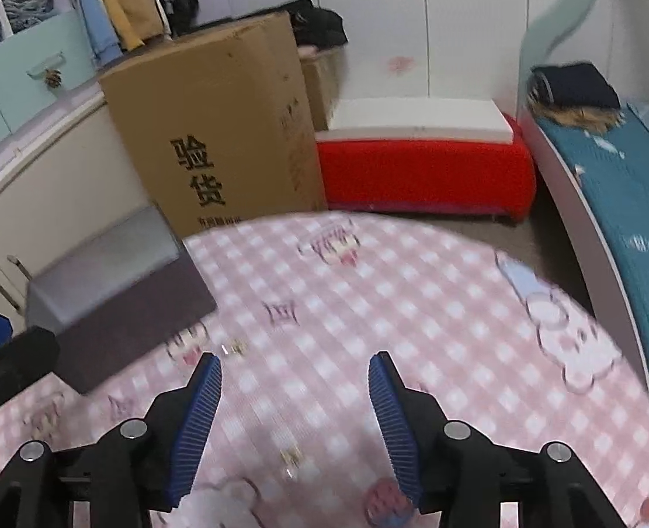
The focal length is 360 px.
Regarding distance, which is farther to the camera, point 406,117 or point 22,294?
point 406,117

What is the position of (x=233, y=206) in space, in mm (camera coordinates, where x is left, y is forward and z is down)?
(248, 959, -158)

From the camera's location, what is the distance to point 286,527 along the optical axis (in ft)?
0.525

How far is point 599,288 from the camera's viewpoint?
670mm

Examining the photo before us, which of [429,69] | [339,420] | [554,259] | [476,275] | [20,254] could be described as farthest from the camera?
[429,69]

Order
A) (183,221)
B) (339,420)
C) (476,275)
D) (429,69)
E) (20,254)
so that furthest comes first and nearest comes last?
1. (429,69)
2. (183,221)
3. (20,254)
4. (476,275)
5. (339,420)

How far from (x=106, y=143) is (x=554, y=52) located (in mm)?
1571

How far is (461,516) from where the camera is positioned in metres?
0.051

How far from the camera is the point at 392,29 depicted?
44.76 inches

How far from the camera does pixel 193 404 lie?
0.086 meters

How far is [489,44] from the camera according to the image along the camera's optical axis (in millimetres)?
1087

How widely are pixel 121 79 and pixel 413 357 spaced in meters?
0.886

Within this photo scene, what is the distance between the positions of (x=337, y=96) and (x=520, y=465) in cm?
145.4

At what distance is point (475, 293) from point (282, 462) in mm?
177

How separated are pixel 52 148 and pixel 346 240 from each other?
2.513 ft

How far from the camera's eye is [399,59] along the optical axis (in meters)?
1.222

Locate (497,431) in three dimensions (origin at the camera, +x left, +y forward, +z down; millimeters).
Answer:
(-105, 181, 98)

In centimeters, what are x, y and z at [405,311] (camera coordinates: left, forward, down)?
(-5.8, 25.2, 3.3)

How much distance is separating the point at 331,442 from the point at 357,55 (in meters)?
1.397

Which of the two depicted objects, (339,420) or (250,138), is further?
(250,138)

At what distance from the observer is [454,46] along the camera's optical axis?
1131 millimetres

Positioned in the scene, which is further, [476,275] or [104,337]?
[476,275]

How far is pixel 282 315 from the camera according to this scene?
0.265 metres
